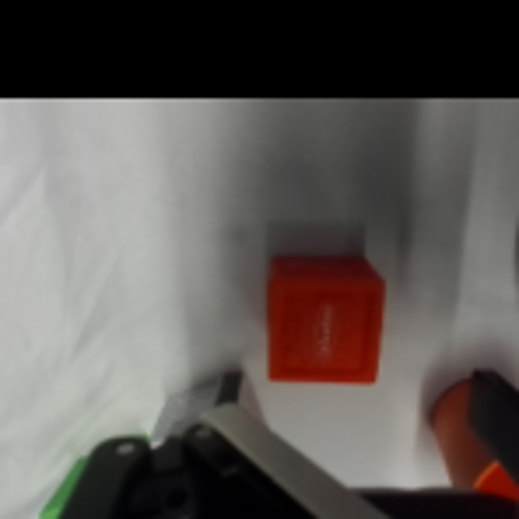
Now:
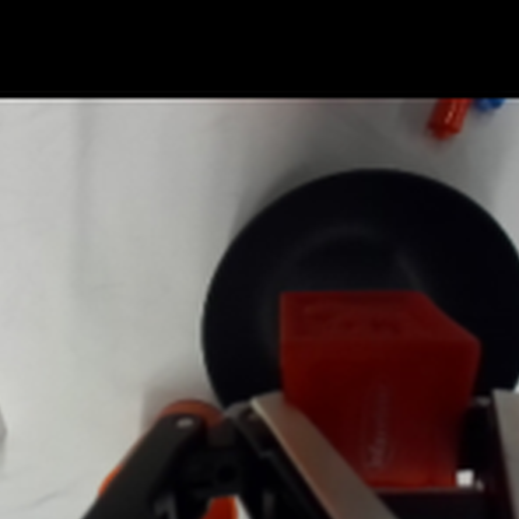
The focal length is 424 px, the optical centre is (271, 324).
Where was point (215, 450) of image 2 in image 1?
on the gripper
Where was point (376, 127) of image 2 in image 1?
out of view
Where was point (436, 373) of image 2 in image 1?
moved
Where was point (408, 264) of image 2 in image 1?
out of view
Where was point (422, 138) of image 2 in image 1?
out of view
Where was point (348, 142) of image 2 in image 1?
out of view
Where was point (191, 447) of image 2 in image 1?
on the gripper
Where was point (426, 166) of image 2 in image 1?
out of view
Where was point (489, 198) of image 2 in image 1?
out of view
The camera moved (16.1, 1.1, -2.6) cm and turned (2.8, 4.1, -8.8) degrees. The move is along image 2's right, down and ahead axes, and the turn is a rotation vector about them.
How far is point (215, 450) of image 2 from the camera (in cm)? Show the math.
In image 1: it moves with the camera, so can't triangulate
Depth ≈ 10.7 cm
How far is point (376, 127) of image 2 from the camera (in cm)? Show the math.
In image 1: out of view, so can't triangulate
Depth ≈ 25.4 cm
